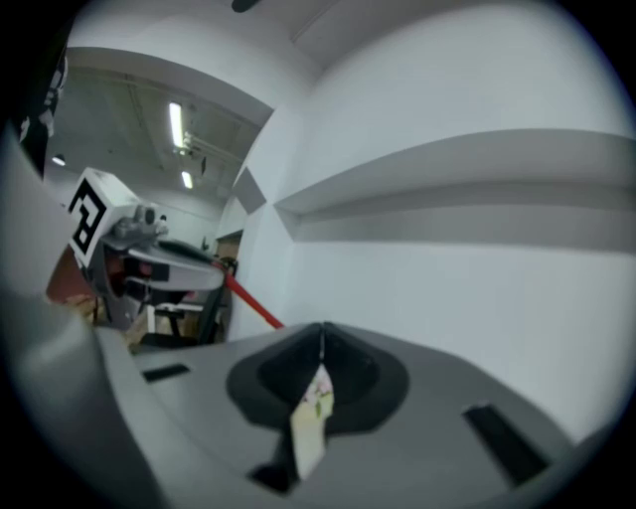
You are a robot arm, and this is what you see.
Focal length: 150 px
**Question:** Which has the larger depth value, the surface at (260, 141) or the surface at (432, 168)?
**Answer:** the surface at (260, 141)

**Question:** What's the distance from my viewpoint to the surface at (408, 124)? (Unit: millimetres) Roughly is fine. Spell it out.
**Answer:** two hundred thirty-one millimetres

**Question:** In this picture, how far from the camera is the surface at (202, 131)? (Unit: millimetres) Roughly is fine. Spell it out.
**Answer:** two thousand fifty-seven millimetres

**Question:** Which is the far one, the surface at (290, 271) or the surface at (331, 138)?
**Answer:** the surface at (290, 271)

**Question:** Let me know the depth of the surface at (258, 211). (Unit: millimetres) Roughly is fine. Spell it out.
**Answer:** seven hundred fifty-five millimetres

